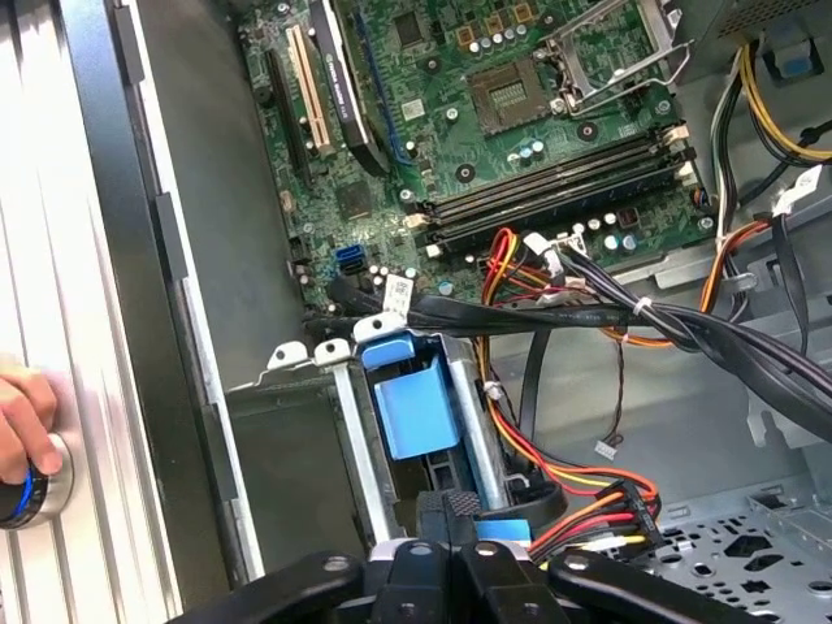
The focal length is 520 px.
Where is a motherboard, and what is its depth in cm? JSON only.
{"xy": [432, 124], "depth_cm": 32.2}
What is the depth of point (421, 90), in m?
0.33
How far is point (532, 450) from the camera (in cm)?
23.0
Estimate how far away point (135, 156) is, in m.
0.18
